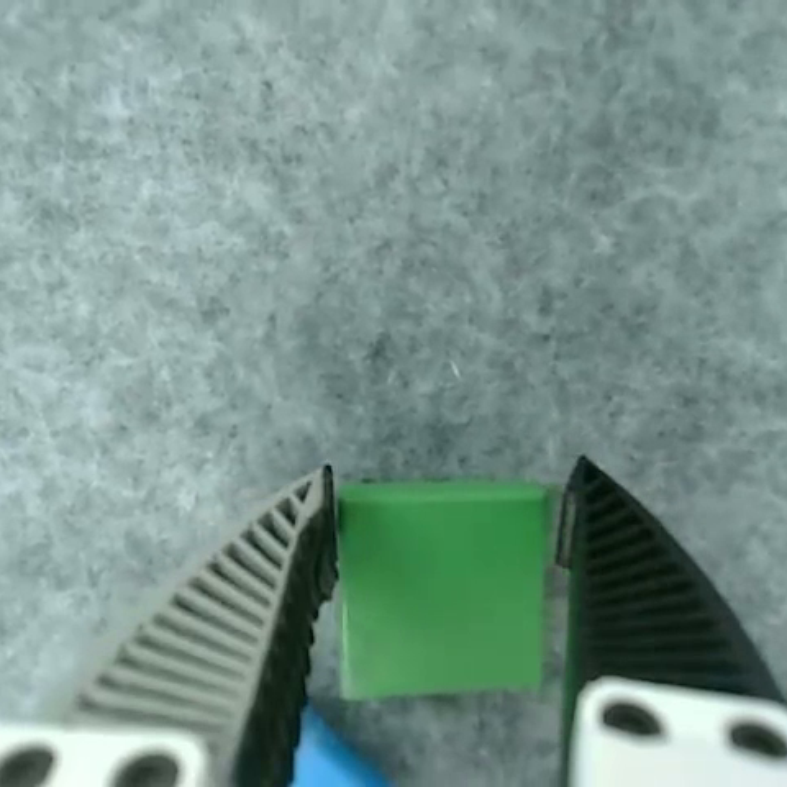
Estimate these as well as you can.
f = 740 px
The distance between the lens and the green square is 12.6 cm.
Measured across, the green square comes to 3.4 cm.
